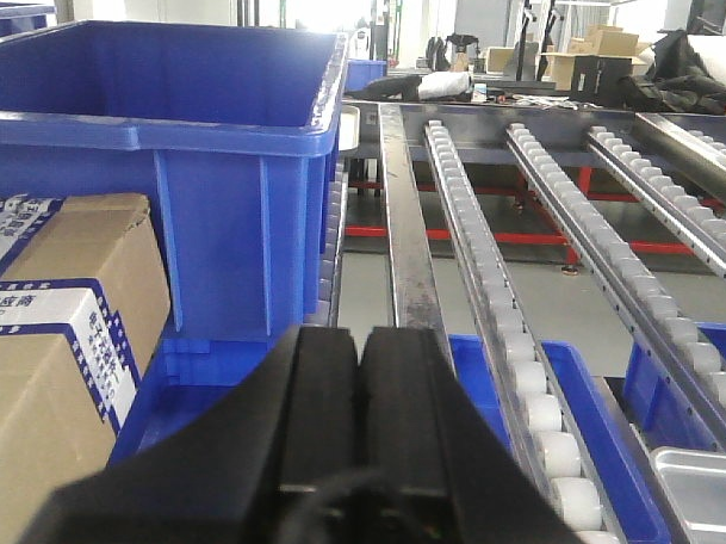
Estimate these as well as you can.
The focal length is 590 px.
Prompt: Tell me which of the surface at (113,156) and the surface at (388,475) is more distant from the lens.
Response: surface at (113,156)

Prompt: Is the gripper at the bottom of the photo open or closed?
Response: The gripper appears to be closed.

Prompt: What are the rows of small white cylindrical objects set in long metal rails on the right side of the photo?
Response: Rollers on roller tracks

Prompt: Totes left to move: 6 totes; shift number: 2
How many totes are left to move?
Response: 6 totes

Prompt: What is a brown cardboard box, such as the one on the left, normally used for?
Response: Packing and shipping goods

